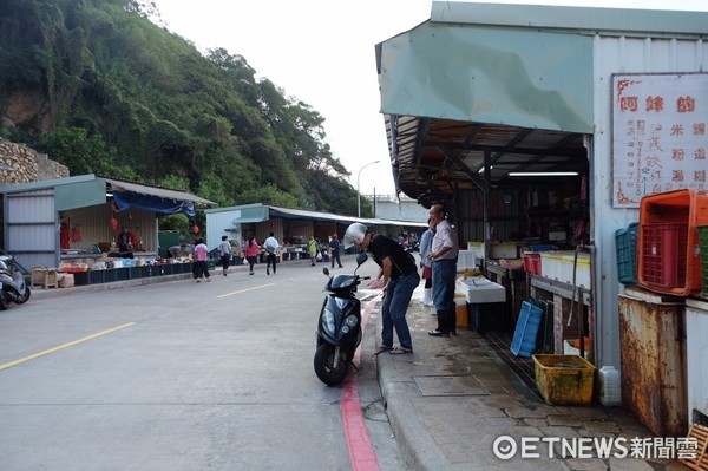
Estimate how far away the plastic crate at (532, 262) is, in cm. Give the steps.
Edges: (532, 252), (532, 274)
Actual size ~ 29.6 cm
Apparent size = 274 - 252 = 22 px
Focal length ~ 560 px
Distance from the camera = focal length * actual size / apparent size = 560 * 29.6 / 22 = 753.5 cm
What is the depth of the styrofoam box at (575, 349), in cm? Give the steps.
Edges: (563, 347), (590, 347)
Actual size ~ 28.9 cm
Apparent size = 590 - 563 = 27 px
Distance from the camera = focal length * actual size / apparent size = 560 * 28.9 / 27 = 599.4 cm
